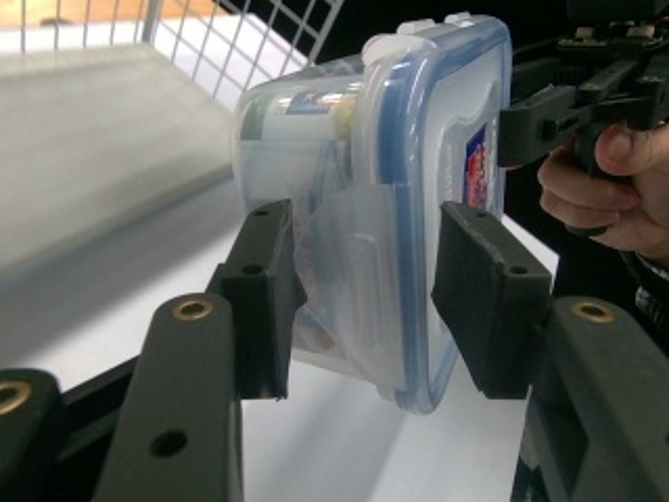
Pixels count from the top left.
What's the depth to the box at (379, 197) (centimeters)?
approx. 10.9cm

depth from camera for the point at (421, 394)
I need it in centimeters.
approx. 14.2cm

